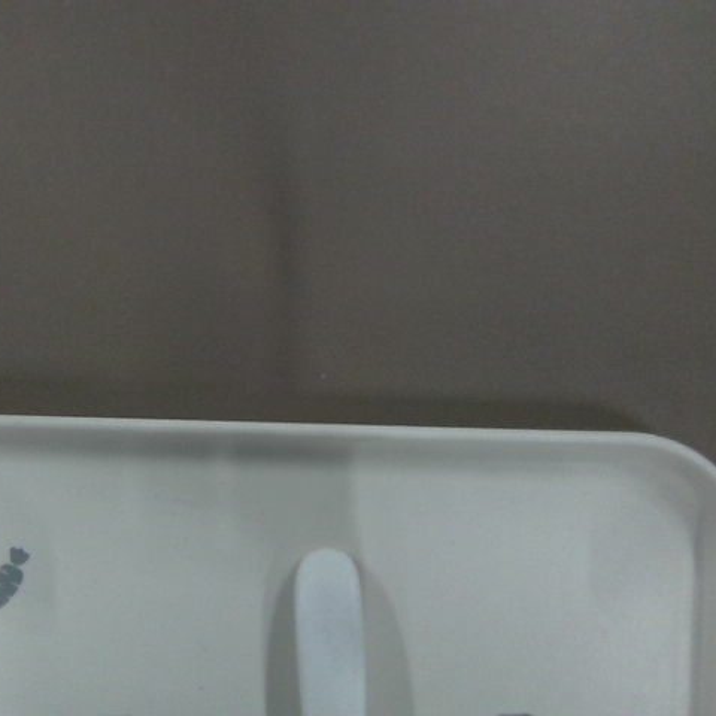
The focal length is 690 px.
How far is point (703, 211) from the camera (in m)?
0.188
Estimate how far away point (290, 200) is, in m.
0.189
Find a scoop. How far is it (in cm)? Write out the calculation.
Position in the image: (328, 604)
Opposite edges: (295, 634), (361, 631)
Size in the image = √((361 - 295)² + (634 - 631)²) = 66 px
Physical size ≈ 1.7 cm
Depth = focal length · physical size / size in the image = 690 · 1.7 / 66 = 17.8 cm
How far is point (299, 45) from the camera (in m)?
0.188
